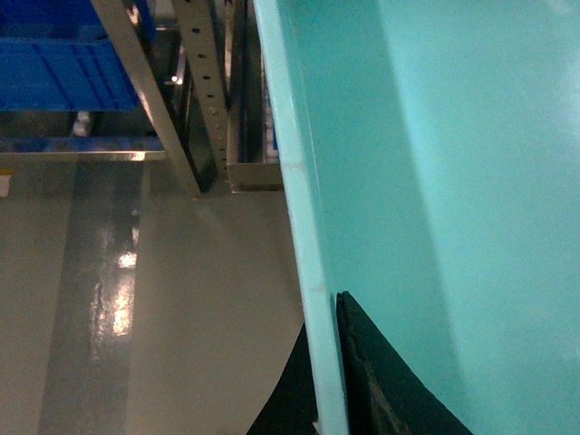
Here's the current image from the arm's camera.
(1) How far back from the lens is point <377, 123>?
A) 6.3 inches
B) 3.6 inches
Solution: A
(2) With point <333, 102> as zero, what's the depth of point <81, 287>?
A) 116.3 inches
B) 59.4 inches
C) 30.3 inches
D) 15.5 inches
Solution: C
(3) How far does the camera sit from point <349, 24>?
A) 3.5 inches
B) 12.5 inches
C) 1.9 inches
D) 6.6 inches
Solution: D
